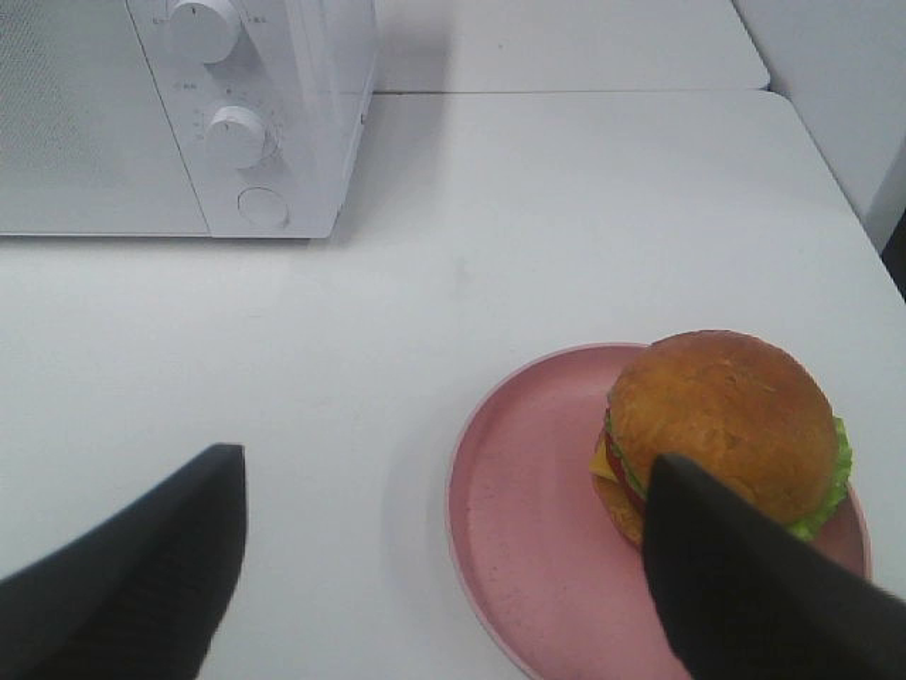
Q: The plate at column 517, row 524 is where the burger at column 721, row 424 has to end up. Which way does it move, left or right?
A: left
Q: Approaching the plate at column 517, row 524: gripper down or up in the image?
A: down
